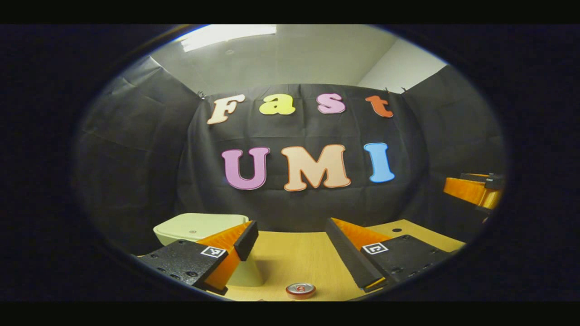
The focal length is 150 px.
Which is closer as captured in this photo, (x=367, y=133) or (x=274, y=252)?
(x=274, y=252)

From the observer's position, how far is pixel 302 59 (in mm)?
1288

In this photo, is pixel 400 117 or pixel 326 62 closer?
pixel 400 117

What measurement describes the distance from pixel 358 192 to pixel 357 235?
682 mm

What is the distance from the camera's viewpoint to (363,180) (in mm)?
697

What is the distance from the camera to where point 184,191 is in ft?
2.541

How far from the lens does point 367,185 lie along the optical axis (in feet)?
2.265

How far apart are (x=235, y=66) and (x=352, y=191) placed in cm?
196.0

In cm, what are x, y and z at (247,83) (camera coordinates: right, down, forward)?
(-56.8, -123.9, 155.7)

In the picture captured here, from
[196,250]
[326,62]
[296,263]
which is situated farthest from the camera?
[326,62]

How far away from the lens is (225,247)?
0.267ft

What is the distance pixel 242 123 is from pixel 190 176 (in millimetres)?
543

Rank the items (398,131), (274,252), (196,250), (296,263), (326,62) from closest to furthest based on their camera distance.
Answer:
(196,250) < (296,263) < (274,252) < (398,131) < (326,62)

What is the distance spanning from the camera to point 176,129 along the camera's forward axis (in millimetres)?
721

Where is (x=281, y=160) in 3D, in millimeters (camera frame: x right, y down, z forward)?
(-48, -28, 758)

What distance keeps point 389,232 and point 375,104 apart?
0.925 m

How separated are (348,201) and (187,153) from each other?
3.580ft

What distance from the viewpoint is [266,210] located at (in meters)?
0.752

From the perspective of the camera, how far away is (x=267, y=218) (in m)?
0.750

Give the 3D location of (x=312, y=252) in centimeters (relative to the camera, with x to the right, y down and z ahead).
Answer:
(10.6, 46.6, 54.1)

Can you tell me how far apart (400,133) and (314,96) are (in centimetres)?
61.4

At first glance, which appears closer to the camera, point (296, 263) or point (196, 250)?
point (196, 250)
